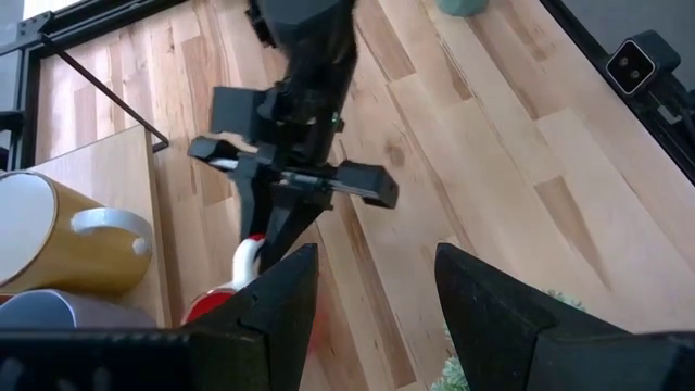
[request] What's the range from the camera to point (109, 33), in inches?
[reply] ~22.9 in
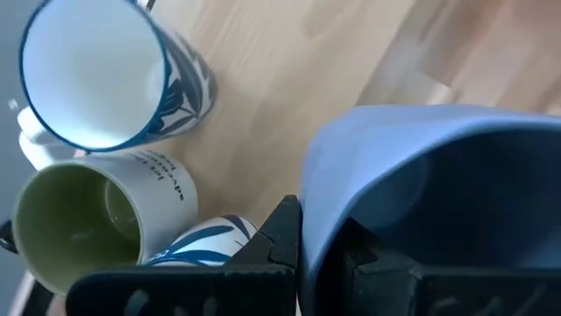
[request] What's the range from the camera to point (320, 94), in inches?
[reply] ~9.5 in
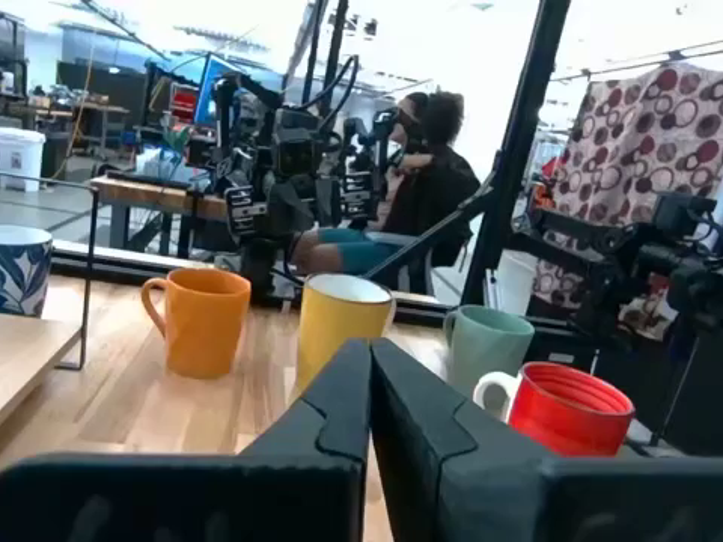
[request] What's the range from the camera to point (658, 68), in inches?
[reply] ~97.5 in
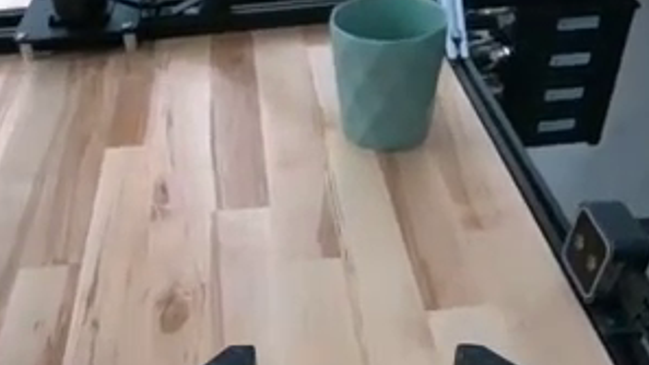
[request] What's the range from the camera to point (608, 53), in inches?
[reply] ~32.7 in
